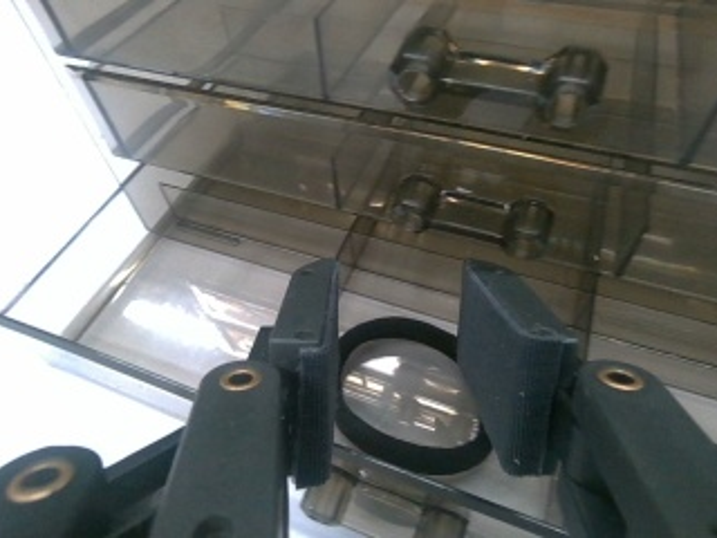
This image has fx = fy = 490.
- Locate a bar handle with one point. Answer 'missing' if you can't see it.
- (494, 68)
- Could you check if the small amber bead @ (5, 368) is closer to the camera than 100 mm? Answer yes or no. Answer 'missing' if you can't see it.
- missing
- Length of the straight line joining the spot at (312, 238) and the spot at (619, 326)?
- About 101 mm
- how far away is the spot at (348, 187) from the camera in this shot
- About 124 mm
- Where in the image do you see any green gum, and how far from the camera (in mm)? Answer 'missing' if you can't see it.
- missing
